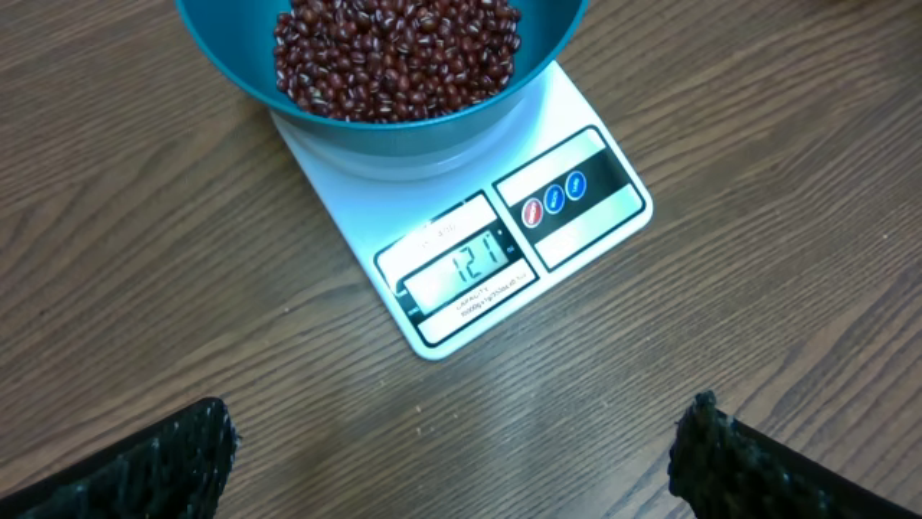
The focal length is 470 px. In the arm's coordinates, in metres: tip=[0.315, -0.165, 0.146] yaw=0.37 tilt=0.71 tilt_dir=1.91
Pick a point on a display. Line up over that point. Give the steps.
Display: pixel (476, 260)
Going straight down, the gripper lands at: (451, 398)
Error right in the picture ≈ 0.012 m
Error up in the picture ≈ 0.068 m
Picture right, in the arm's axes = (cos(yaw), sin(yaw)) = (cos(0.37), sin(0.37)) = (0.932, 0.362)
Picture up, in the arm's axes = (-sin(yaw), cos(yaw)) = (-0.362, 0.932)
Move = error right × picture right + error up × picture up = 0.012 × (0.932, 0.362) + 0.068 × (-0.362, 0.932) = (-0.013, 0.068) m
Goal = tip + move = (0.315, -0.165) + (-0.013, 0.068) = (0.302, -0.097) m
Length of the move = √((-0.013)² + 0.068²) = 0.069 m
Lined up already (within 0.02 m)? 0.069 ≥ 0.02, so no
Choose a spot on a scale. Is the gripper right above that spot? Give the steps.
Scale: pixel (507, 208)
Going straight down, the gripper lands at: (451, 398)
Error right in the picture ≈ 0.028 m
Error up in the picture ≈ 0.096 m
Picture right, in the arm's axes = (cos(yaw), sin(yaw)) = (cos(0.37), sin(0.37)) = (0.932, 0.362)
Picture up, in the arm's axes = (-sin(yaw), cos(yaw)) = (-0.362, 0.932)
Move = error right × picture right + error up × picture up = 0.028 × (0.932, 0.362) + 0.096 × (-0.362, 0.932) = (-0.009, 0.100) m
Goal = tip + move = (0.315, -0.165) + (-0.009, 0.100) = (0.306, -0.065) m
Length of the move = √((-0.009)² + 0.100²) = 0.100 m
Lined up (within 0.02 m)? 0.100 ≥ 0.02, so no
